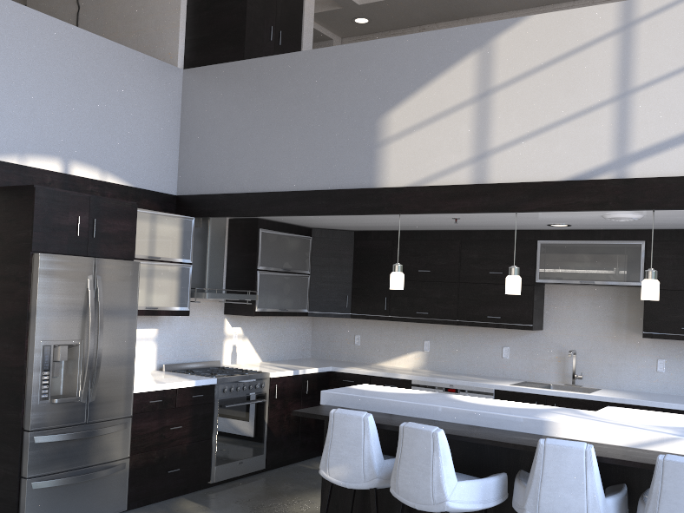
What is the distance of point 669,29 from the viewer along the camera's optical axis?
4.74 m

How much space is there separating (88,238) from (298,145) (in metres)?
1.83

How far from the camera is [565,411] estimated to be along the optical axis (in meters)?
4.76

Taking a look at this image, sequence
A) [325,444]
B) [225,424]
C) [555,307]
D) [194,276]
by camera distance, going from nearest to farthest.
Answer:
1. [325,444]
2. [225,424]
3. [194,276]
4. [555,307]

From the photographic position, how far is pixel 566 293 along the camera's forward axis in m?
7.22

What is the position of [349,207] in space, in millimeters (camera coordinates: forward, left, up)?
(5727, -53, 359)

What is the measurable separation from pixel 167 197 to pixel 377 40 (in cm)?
219

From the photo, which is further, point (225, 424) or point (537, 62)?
point (225, 424)

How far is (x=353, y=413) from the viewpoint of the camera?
14.3 feet

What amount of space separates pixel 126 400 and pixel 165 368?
1161 mm

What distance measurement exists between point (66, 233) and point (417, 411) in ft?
8.16

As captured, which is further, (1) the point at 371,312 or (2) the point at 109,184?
(1) the point at 371,312

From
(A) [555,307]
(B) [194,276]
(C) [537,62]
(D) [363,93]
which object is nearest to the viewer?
(C) [537,62]

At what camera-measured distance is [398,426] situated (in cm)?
437

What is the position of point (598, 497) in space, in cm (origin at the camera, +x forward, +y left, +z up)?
(371, -123, -116)

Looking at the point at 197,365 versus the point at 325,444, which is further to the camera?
the point at 197,365

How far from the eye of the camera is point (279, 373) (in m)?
6.87

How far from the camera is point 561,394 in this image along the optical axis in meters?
6.52

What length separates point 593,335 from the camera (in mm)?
7078

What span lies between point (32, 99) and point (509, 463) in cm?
399

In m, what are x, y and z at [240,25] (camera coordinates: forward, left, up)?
(6.46, 0.85, 1.93)

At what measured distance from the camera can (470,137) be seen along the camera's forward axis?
17.5ft

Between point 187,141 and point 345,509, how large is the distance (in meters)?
3.40
